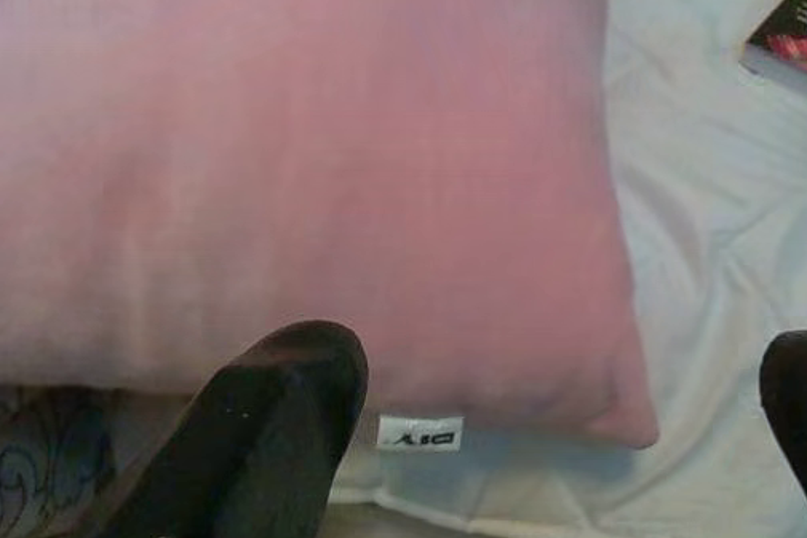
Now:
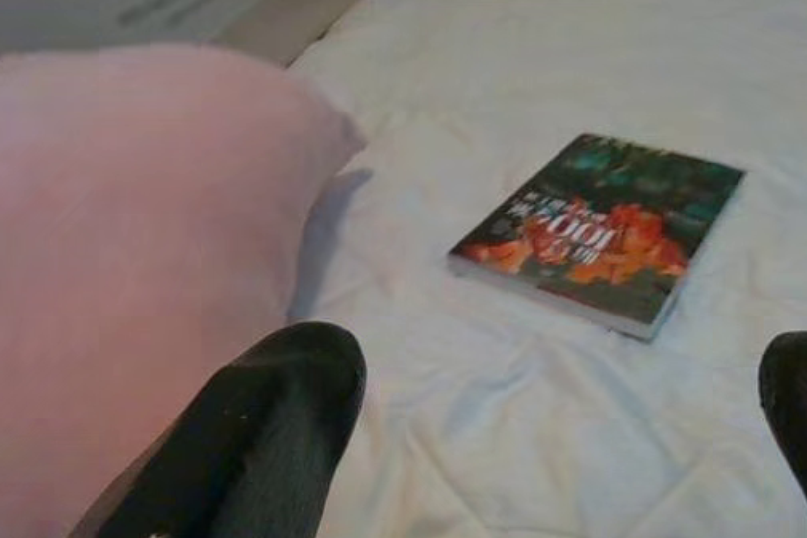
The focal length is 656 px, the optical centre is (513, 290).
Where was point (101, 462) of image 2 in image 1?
[534, 301]
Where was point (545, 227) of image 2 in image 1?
out of view
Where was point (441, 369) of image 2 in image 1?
[763, 192]
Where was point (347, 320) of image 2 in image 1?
[634, 115]
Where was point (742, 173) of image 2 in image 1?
out of view
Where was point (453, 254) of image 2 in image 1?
[753, 44]
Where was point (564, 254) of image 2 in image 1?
out of view
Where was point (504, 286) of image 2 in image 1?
out of view
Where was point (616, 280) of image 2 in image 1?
out of view
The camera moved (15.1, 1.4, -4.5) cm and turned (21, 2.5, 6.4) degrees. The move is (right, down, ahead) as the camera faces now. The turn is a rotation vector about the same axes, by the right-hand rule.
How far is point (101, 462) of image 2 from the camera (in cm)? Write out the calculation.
Match in image 1: (534, 301)
Lens distortion: small
Without the rotation = (534, 301) rotated by (-21, -2.5, -6.4) degrees = (521, 553)
Parallax in x = 521 - 101 = 420 px
Pixels from centre = 521 - 513 = 8 px
Depth = (focal length * move right - pixels from centre * move ahead) / parallax = (656 * 15.1 - 8 * (-4.5)) / 420 = (9905.6 - (-36)) / 420 = 9941.6 / 420 = 23.7 cm
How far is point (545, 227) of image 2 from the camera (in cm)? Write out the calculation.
Match in image 1: out of view, so can't triangulate
Depth ~ 46.2 cm
